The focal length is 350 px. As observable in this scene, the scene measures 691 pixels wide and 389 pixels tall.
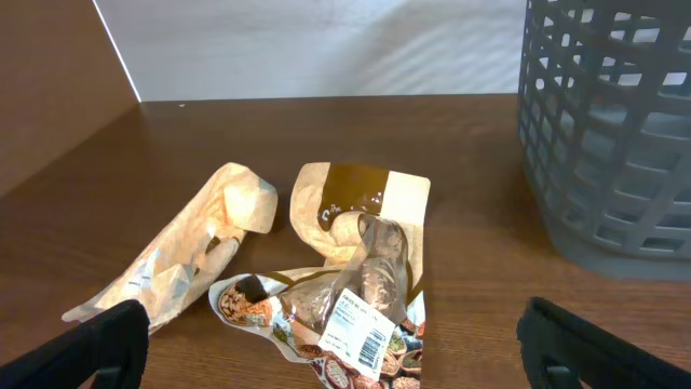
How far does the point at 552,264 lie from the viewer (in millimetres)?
294

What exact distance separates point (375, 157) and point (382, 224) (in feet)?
0.56

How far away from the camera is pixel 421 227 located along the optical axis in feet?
1.09

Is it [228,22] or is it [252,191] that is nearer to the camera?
[252,191]

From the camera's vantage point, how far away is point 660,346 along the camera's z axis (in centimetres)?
23.3

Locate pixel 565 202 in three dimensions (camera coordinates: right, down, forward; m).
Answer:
(0.173, 0.006, 0.275)

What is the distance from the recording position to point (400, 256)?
28.6cm

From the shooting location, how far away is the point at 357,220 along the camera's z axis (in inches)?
11.59

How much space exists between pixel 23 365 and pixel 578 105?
0.954ft

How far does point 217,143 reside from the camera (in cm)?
52.4

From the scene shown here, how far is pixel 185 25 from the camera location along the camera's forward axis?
1.936 feet

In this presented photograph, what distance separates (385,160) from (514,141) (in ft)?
0.56

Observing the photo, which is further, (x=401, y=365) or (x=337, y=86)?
(x=337, y=86)

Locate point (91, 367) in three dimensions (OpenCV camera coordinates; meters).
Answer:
(-0.049, 0.033, 0.066)

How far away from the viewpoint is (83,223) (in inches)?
15.73

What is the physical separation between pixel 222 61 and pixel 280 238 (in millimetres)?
417

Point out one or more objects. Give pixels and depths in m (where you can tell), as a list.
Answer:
- brown-and-cream pouch (362,200): 0.323 m
- beige paper bag (185,249): 0.302 m
- clear printed snack bag (336,308)

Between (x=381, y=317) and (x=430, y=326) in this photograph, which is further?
(x=430, y=326)
